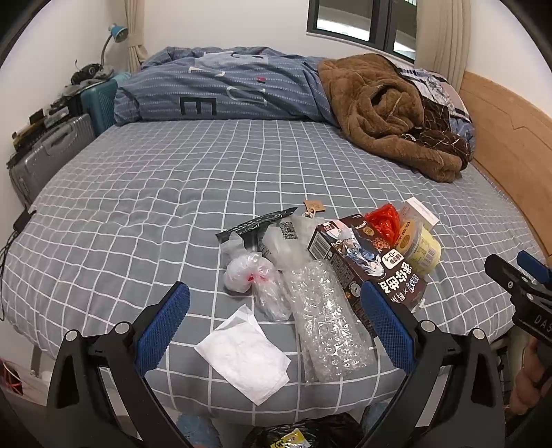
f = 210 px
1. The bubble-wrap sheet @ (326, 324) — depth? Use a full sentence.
In this image, the depth of the bubble-wrap sheet @ (326, 324) is roughly 7.8 in.
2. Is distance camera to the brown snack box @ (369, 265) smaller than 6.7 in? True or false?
False.
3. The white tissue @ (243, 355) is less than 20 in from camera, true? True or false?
True.
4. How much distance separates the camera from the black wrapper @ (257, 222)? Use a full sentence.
The depth of the black wrapper @ (257, 222) is 12.1 in.
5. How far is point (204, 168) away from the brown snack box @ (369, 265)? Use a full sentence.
As the crow flies, point (204, 168) to the brown snack box @ (369, 265) is 15.8 in.
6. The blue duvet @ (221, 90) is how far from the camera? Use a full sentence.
The camera depth at the blue duvet @ (221, 90) is 26.8 in.
